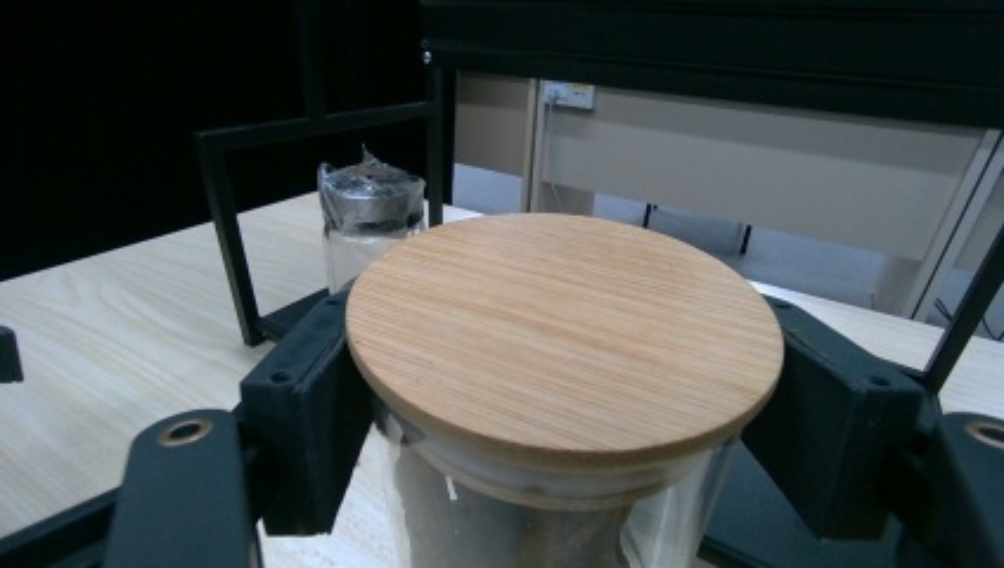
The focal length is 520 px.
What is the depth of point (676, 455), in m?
0.051
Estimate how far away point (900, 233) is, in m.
1.352
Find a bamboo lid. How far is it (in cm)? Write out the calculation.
Position in the image: (569, 346)
Edge pixels: (349, 341), (780, 341)
Size in the image = 780 − 349 = 431 px
Real size ≈ 5.3 cm
Distance = focal length × real size / size in the image = 520 × 5.3 / 431 = 6.4 cm
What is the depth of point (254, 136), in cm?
30.3
